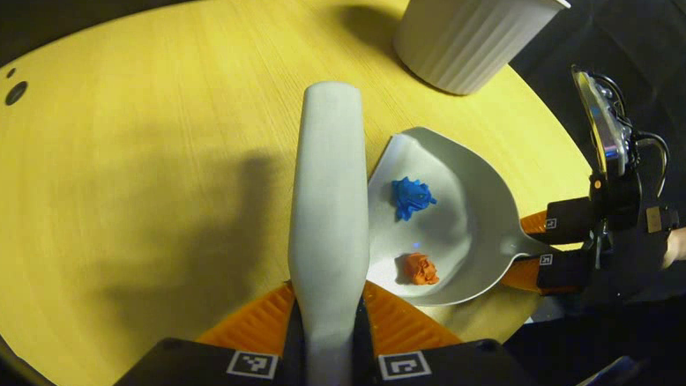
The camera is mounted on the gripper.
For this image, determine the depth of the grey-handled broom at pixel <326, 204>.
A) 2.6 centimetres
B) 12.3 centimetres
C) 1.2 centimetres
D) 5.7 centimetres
B
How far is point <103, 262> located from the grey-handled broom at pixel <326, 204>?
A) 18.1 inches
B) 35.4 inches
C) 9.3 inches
C
